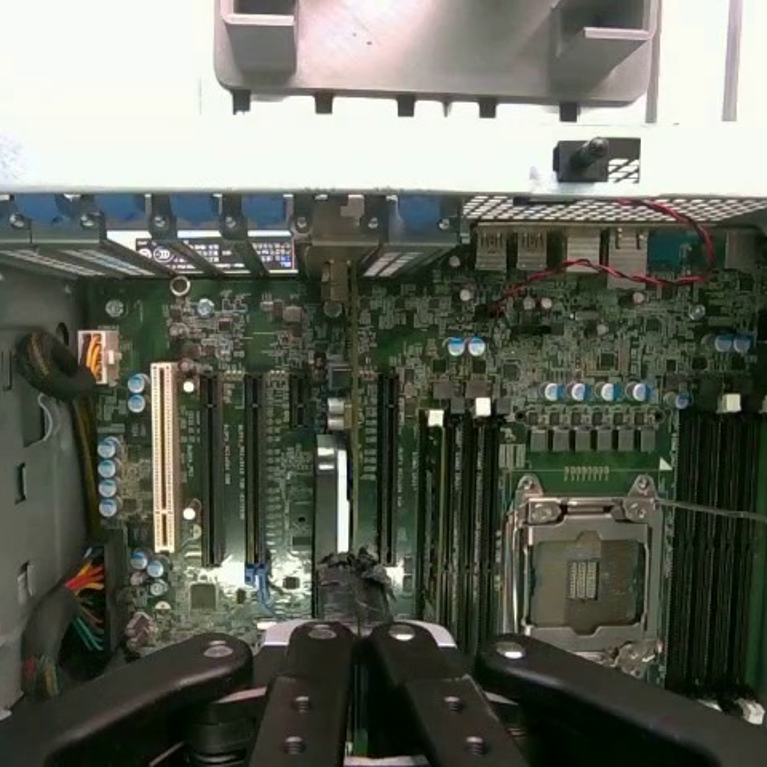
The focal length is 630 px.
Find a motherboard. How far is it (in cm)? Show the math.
Position in the image: (451, 432)
Opposite edges: (98, 446), (693, 457)
Apparent size = √((693 - 98)² + (457 - 446)²) = 595 px
Physical size ≈ 27.7 cm
Depth = focal length · physical size / apparent size = 630 · 27.7 / 595 = 29.3 cm
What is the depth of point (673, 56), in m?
0.303
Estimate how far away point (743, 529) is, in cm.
29.6
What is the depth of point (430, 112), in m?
0.303
